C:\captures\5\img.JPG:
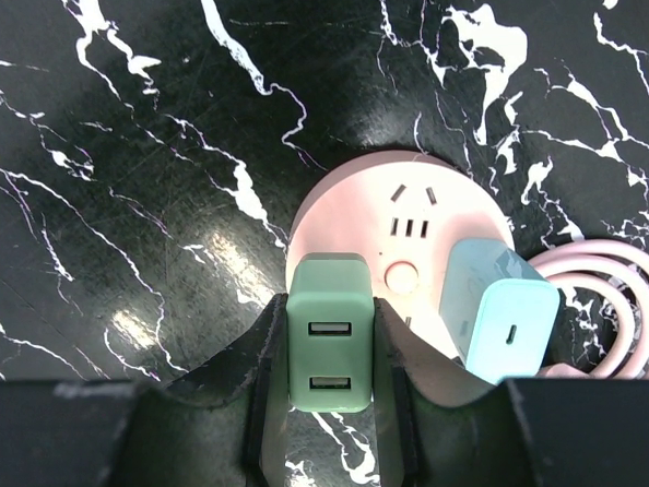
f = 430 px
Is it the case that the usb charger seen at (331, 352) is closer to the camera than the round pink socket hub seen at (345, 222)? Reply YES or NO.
YES
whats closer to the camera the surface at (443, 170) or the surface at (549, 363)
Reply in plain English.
The surface at (443, 170) is closer to the camera.
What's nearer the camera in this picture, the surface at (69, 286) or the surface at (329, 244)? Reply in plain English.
The surface at (329, 244).
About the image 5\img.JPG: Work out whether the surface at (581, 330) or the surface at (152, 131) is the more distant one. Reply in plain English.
Looks like the surface at (581, 330).
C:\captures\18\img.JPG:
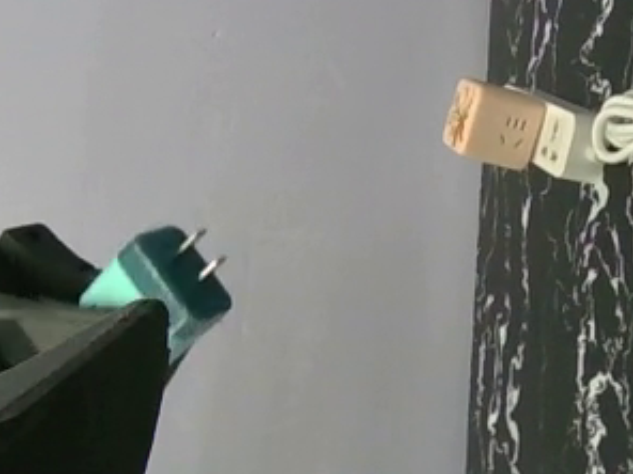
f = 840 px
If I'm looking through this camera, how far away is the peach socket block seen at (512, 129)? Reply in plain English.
I'd say 24.7 inches.
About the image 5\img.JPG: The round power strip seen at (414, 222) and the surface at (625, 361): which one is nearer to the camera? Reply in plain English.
The round power strip seen at (414, 222) is closer.
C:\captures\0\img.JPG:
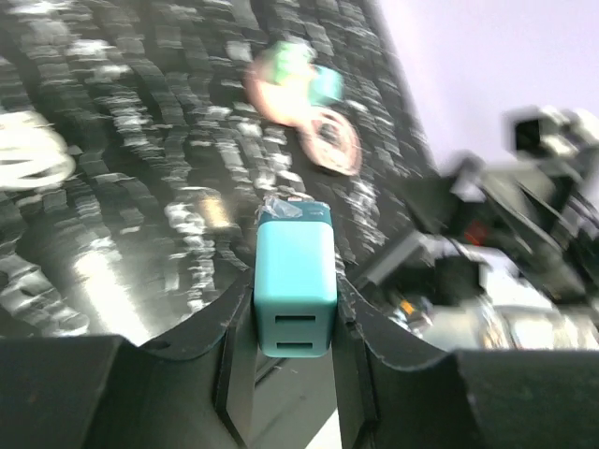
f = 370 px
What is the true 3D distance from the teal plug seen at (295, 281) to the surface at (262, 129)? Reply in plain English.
My estimate is 16.7 inches.
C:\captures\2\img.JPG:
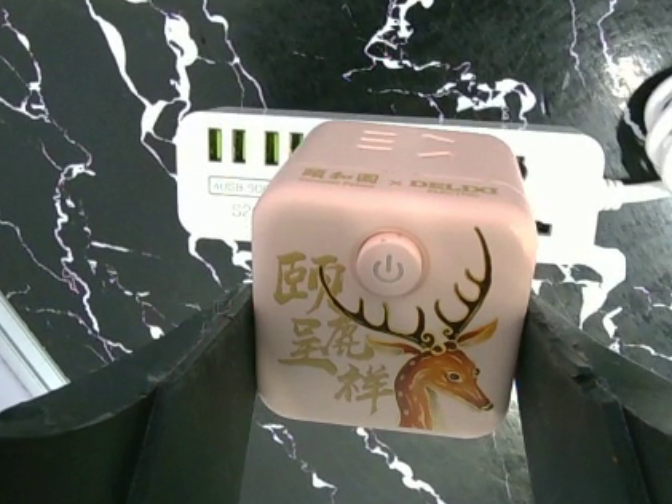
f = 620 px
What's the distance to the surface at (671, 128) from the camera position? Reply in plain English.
Somewhere near 8.3 inches.
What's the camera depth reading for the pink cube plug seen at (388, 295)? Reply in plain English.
Depth: 4.8 inches.
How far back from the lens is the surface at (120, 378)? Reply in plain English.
The depth is 3.7 inches.
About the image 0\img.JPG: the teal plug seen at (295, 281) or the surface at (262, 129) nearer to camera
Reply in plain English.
The teal plug seen at (295, 281) is in front.
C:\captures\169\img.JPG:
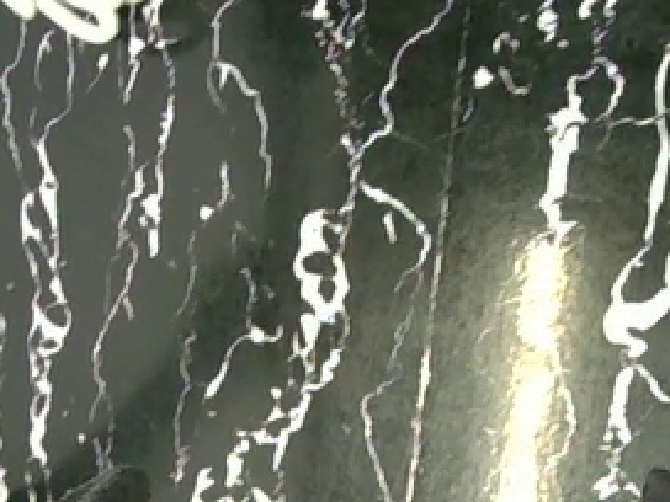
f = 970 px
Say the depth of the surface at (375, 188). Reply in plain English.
It's 14.8 inches away.
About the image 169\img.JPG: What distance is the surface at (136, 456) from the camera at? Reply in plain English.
The camera is 17.6 inches from the surface at (136, 456).
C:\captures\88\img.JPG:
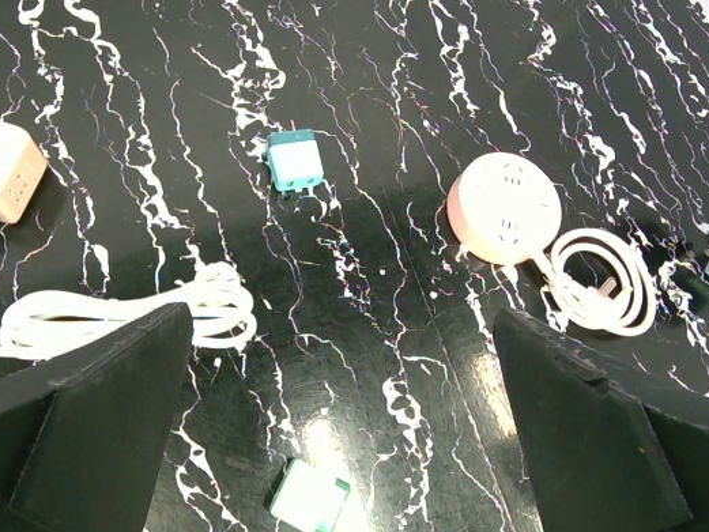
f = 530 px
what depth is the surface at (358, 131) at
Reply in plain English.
That's 19.6 inches.
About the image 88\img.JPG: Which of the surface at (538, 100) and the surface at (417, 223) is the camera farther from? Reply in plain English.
The surface at (538, 100) is the farther one.
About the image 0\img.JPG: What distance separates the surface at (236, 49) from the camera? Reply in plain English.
Around 19.4 inches.
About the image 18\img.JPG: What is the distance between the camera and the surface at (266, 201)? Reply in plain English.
I'd say 33.7 inches.
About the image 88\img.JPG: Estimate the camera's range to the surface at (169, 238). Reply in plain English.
I'd say 16.8 inches.
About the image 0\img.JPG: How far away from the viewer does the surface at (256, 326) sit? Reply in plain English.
Roughly 4.8 inches from the viewpoint.
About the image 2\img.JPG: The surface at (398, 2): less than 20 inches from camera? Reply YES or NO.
YES
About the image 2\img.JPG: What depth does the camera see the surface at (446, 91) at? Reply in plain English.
Somewhere near 9.6 inches.
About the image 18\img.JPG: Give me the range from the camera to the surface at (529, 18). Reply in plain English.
That's 30.2 inches.
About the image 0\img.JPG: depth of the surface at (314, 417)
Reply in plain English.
Its depth is about 20.0 inches.
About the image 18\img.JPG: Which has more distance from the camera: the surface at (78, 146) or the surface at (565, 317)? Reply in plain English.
It's the surface at (78, 146).
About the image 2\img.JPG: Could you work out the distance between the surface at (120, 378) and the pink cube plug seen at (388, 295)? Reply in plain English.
Somewhere around 2.0 inches.
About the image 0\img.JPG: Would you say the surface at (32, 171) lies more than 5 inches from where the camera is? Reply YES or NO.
YES
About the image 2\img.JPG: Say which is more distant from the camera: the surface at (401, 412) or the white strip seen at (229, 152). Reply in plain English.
I'd go with the white strip seen at (229, 152).
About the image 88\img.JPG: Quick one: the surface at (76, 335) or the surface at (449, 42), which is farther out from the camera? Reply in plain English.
The surface at (449, 42) lies farther out.
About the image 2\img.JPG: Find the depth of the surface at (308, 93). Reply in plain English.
Estimated at 10.0 inches.
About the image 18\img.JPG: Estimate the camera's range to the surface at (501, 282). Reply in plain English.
The depth is 29.6 inches.
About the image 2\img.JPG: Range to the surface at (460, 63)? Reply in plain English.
Roughly 9.5 inches from the viewpoint.
